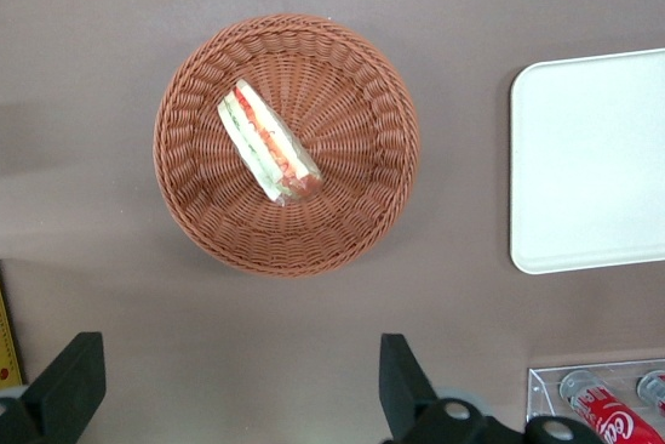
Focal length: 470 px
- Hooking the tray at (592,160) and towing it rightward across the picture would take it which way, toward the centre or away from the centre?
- Away from the centre
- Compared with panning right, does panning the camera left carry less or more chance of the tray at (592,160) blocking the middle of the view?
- Less
